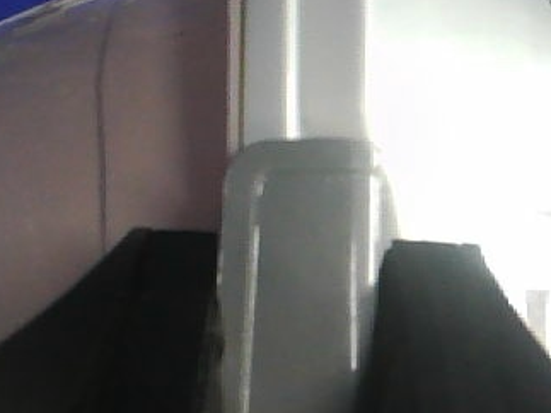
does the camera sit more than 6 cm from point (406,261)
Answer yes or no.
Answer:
yes
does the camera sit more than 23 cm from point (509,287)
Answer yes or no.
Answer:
no
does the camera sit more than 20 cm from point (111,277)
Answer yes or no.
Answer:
no
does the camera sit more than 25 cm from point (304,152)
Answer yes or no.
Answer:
no
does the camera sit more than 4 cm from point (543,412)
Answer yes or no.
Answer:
yes
